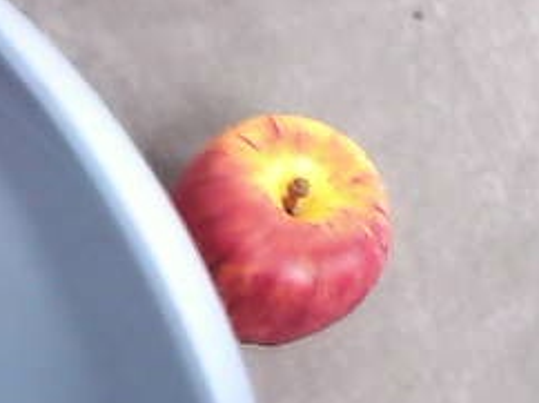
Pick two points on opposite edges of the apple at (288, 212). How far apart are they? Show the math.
Real size ~ 7.4 cm
Opposite edges: (245, 119), (338, 319)
Size in the image = sqrt((338 - 245)**2 + (319 - 119)**2) = 221 px
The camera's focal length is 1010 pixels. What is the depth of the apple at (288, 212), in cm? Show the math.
Distance = focal length * real size / size in the image = 1010 * 7.4 / 221 = 33.8 cm
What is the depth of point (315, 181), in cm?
33.8
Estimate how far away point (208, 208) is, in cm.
32.4
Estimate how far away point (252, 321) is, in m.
0.33
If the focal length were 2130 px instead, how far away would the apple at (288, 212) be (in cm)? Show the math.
Distance = focal length * real size / size in the image = 2130 * 7.4 / 221 = 71.3 cm
